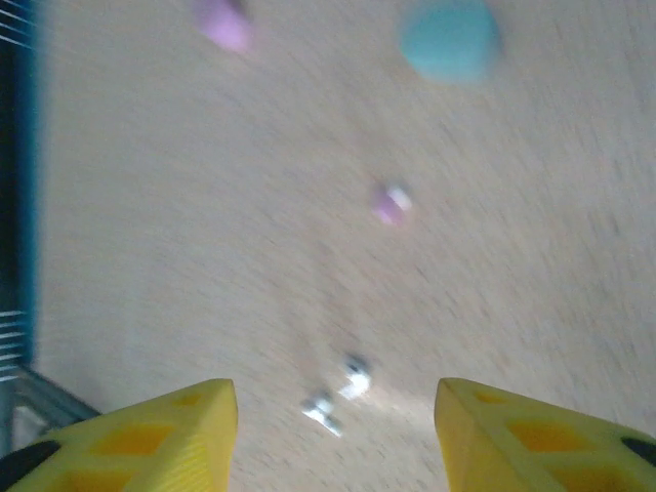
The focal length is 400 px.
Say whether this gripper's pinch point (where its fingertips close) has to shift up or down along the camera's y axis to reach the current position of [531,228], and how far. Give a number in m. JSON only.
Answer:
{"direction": "up", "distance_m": 0.048}

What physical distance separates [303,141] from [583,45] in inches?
7.78

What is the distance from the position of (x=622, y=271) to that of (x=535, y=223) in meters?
0.051

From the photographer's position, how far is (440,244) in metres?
0.270

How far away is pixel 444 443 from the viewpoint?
3.41 inches

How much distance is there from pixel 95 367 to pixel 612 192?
586 mm

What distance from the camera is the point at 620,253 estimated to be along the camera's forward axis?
0.216m

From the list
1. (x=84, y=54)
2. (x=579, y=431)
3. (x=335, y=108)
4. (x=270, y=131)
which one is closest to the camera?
(x=579, y=431)

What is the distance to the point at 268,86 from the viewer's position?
0.350m

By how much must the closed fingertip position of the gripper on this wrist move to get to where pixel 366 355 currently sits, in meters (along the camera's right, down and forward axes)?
(0.026, 0.045, 0.210)

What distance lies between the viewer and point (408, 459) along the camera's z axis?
11.26 inches

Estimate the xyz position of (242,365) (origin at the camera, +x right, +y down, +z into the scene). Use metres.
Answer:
(-0.082, 0.108, 0.375)

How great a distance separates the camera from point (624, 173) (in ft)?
0.702

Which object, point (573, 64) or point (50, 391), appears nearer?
point (573, 64)

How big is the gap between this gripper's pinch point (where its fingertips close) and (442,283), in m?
0.193

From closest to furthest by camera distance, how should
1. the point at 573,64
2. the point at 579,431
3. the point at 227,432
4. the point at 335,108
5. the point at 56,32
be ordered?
the point at 579,431
the point at 227,432
the point at 573,64
the point at 335,108
the point at 56,32

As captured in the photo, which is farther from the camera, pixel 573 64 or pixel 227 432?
pixel 573 64

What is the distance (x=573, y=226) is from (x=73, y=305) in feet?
1.974

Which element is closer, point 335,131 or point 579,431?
point 579,431

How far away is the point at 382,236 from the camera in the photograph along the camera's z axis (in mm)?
294

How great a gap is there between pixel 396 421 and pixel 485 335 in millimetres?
94

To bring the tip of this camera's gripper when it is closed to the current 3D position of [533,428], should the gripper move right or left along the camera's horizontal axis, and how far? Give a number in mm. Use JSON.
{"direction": "right", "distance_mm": 34}

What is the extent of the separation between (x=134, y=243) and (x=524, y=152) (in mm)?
417

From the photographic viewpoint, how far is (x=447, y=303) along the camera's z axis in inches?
10.56

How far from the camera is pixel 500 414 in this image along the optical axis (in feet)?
0.231

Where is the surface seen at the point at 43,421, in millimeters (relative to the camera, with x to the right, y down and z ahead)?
(-441, 265, 612)

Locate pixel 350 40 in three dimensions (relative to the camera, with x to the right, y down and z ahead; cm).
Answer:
(1.6, -16.0, 30.4)
